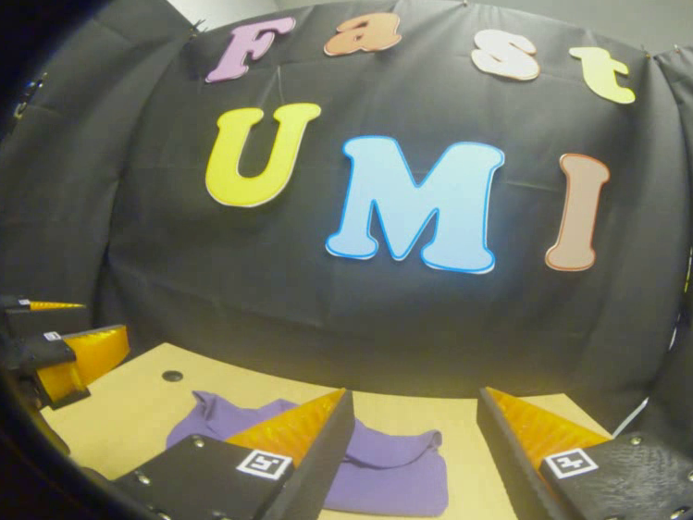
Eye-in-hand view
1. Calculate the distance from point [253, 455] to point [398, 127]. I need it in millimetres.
669 mm
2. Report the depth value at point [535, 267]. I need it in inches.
20.8 in
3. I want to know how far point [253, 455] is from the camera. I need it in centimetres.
7.0 cm
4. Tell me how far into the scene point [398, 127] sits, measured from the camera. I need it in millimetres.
591 mm
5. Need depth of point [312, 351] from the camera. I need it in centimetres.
65.1 cm
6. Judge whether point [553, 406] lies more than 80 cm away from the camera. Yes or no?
No
